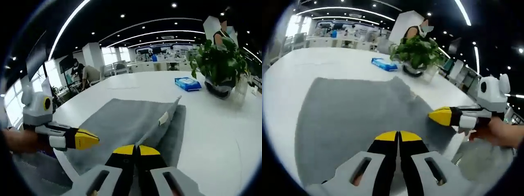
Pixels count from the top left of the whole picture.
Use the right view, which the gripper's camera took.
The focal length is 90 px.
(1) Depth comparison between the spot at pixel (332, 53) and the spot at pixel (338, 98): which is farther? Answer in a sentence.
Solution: The spot at pixel (332, 53), it's more distant.
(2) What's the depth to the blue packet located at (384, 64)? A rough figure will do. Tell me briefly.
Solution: 51 centimeters.
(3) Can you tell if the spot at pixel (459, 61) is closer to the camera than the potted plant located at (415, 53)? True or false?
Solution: false
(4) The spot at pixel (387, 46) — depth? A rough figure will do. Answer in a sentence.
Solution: It's about 222 centimeters away.
